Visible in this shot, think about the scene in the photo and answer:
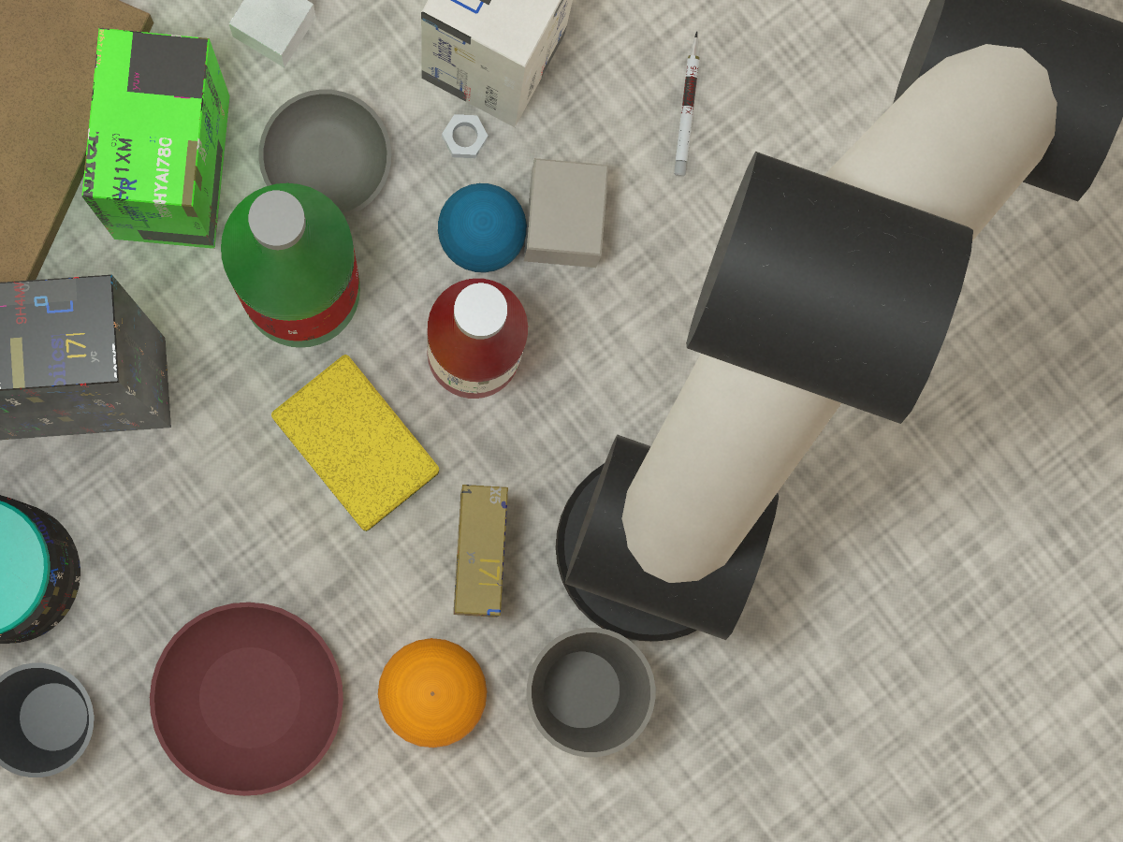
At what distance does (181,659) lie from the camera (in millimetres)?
1775

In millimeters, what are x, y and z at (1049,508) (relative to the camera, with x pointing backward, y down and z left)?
(-1829, 57, -316)

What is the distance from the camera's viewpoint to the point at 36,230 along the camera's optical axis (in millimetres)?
1784

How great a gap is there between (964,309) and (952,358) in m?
0.033

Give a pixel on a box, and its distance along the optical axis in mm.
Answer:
(480, 550), 1719 mm

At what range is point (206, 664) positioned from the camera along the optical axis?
1.789 meters

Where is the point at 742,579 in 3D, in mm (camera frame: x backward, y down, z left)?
(-1606, 90, -103)

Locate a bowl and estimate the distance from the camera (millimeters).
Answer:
(328, 148), 1821 millimeters

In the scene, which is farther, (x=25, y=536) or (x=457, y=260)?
(x=457, y=260)

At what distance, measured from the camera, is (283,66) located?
5.993 feet

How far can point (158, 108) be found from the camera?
5.401ft

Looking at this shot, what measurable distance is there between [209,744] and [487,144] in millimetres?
423

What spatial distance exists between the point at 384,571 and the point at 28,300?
38.5 cm

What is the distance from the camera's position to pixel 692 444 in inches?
55.34

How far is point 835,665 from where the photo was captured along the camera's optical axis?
71.41 inches

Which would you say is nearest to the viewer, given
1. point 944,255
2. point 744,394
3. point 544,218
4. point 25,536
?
point 944,255

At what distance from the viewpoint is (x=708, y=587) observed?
1610mm

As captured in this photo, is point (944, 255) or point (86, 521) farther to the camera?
point (86, 521)

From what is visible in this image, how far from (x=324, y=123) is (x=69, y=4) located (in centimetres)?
17.8
